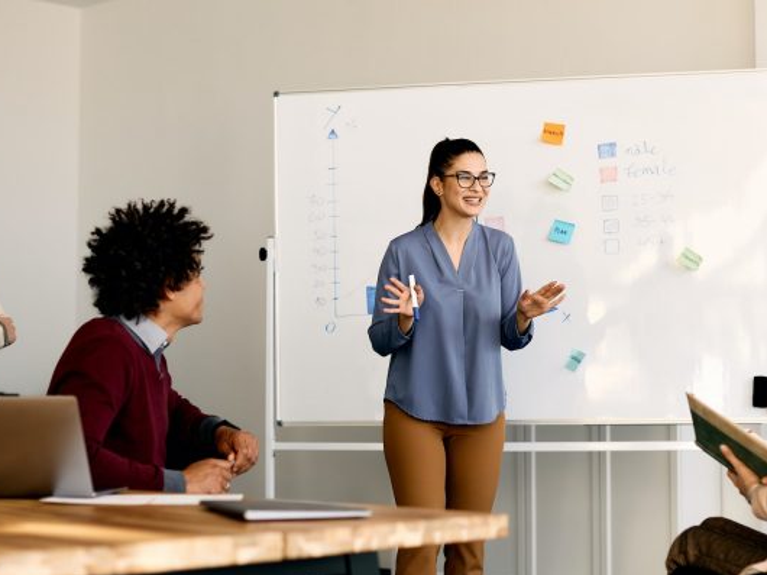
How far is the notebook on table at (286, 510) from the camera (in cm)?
171.8
